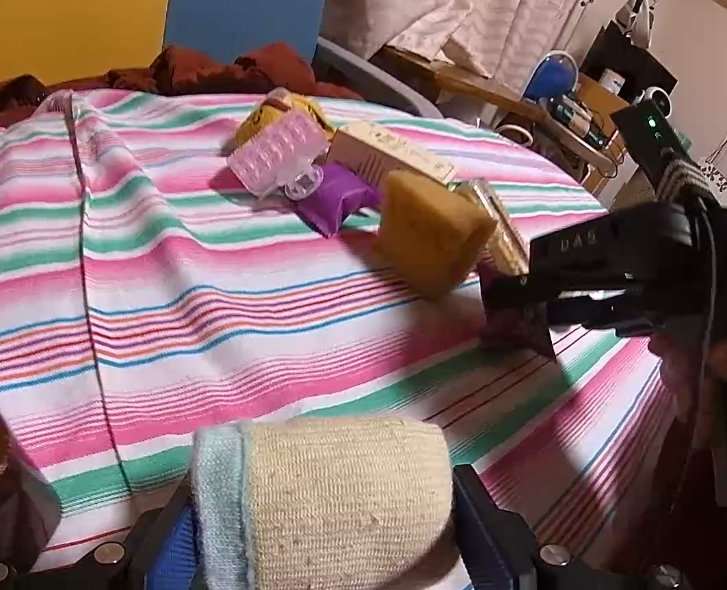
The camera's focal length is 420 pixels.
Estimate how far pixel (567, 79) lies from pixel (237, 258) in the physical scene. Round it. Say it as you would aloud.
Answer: Two hundred nine centimetres
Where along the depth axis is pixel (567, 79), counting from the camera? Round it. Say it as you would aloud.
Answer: One hundred sixty-nine centimetres
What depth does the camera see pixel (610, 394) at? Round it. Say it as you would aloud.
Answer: Twenty-seven centimetres
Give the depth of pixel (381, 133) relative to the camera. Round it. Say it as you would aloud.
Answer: Thirty-four centimetres
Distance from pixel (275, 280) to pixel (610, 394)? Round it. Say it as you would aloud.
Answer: Twenty-five centimetres
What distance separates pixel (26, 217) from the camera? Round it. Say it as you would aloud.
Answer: Twenty centimetres
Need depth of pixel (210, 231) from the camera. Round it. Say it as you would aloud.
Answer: Twenty-five centimetres
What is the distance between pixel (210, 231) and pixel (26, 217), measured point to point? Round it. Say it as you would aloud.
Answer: Twelve centimetres
